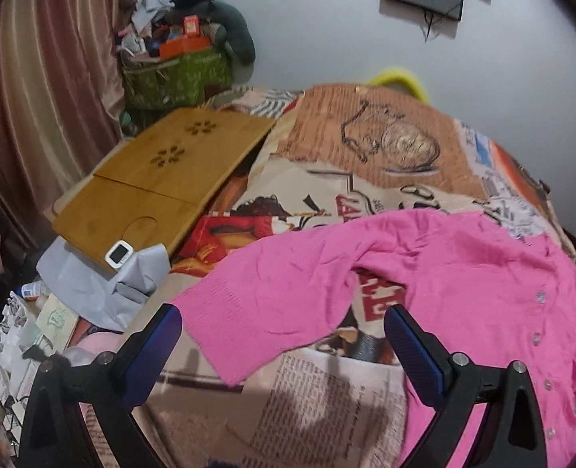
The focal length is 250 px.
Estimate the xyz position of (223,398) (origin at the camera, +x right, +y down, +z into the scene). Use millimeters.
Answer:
(-49, 126, 151)

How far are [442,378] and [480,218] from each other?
308 mm

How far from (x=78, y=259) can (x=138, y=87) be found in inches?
45.10

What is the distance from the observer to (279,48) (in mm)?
1086

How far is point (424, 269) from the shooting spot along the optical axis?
211 mm

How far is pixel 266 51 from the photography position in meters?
1.11

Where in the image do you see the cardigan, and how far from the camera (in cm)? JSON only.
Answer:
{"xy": [479, 278], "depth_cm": 20.1}

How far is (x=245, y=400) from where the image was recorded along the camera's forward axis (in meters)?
0.15

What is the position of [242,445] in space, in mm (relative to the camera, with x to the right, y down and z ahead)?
(-32, 153, 125)

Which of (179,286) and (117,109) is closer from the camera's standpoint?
(179,286)

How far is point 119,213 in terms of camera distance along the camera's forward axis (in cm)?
36.0

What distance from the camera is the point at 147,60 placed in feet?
2.79

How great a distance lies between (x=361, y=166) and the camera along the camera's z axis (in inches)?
16.79

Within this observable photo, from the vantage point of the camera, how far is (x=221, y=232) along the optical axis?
0.826ft

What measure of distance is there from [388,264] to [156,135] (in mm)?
591

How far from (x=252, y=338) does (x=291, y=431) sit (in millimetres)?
80

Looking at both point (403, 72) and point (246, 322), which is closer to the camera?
point (246, 322)
